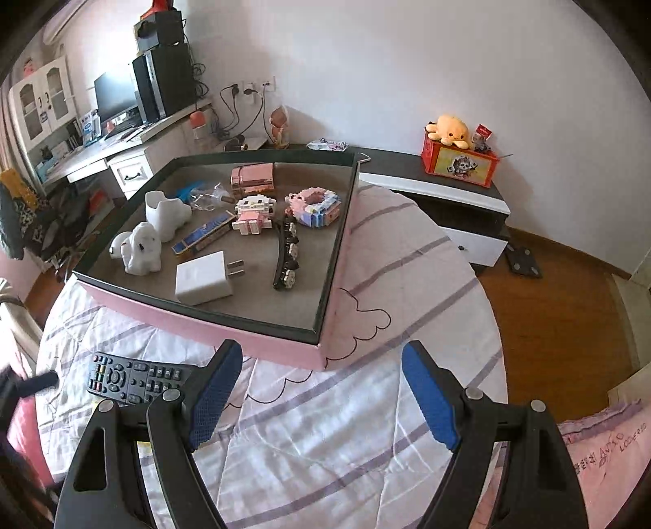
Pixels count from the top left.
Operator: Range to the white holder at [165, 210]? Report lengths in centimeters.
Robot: 23.1 cm.
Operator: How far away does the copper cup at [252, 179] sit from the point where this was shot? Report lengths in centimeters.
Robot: 26.8 cm.
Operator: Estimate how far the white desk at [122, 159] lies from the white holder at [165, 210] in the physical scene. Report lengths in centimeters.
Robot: 94.8 cm.
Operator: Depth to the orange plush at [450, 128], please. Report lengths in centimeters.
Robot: 77.2 cm.
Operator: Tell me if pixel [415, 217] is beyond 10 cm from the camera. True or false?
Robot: True.
